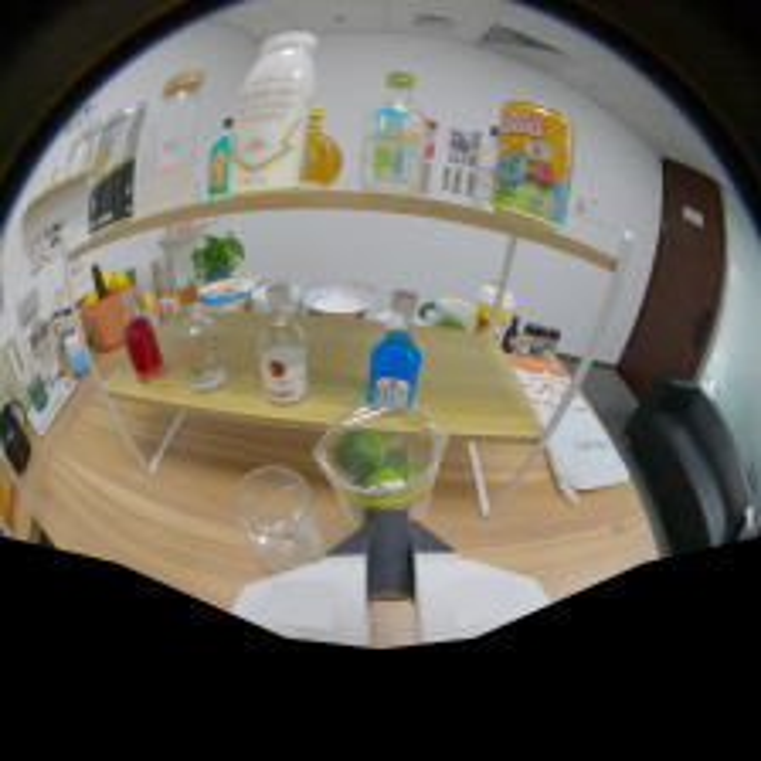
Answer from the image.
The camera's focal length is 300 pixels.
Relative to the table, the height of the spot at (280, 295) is 252 mm.
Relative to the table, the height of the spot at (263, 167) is 345 mm.
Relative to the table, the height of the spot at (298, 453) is 0 mm.
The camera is 329 mm above the table.
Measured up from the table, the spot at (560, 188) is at 359 mm.
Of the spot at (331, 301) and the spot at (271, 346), the spot at (271, 346) is higher.
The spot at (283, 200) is 322 mm above the table.
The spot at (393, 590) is 218 mm above the table.
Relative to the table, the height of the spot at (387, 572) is 217 mm.
